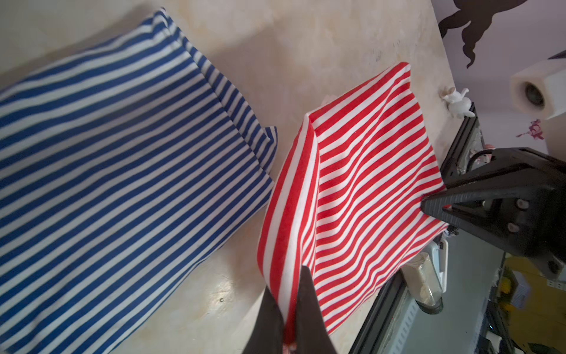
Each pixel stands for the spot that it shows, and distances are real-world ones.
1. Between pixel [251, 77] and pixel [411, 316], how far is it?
49.8cm
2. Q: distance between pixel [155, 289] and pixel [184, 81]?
17.0cm
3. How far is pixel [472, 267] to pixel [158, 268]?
78.2cm
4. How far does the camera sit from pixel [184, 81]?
18.0cm
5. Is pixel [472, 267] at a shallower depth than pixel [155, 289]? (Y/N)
N
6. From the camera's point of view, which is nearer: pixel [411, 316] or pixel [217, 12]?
pixel [217, 12]
